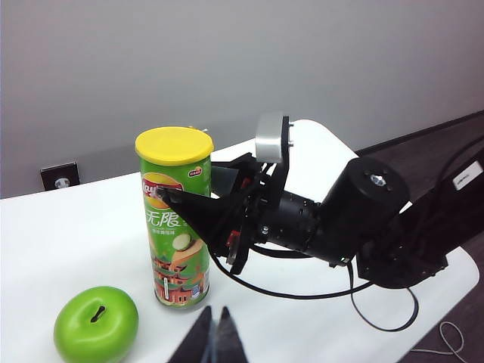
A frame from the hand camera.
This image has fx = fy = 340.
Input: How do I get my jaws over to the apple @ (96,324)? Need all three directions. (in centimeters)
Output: left 13.9 cm, down 20.2 cm, forward 15.9 cm
